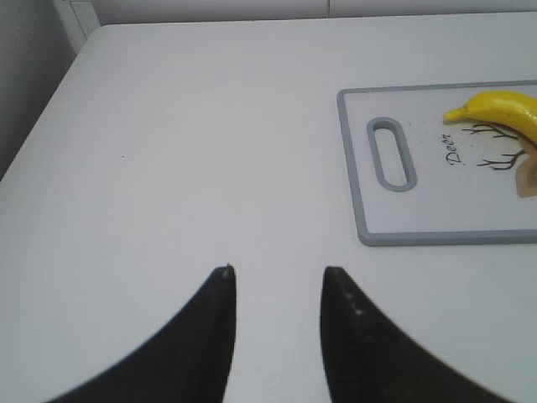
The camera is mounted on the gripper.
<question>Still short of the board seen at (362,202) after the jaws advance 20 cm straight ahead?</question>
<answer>yes</answer>
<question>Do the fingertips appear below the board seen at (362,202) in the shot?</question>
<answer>yes</answer>
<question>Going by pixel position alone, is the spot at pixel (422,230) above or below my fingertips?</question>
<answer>above</answer>
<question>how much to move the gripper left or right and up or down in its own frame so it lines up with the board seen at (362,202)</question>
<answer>right: 9 cm, down: 8 cm</answer>
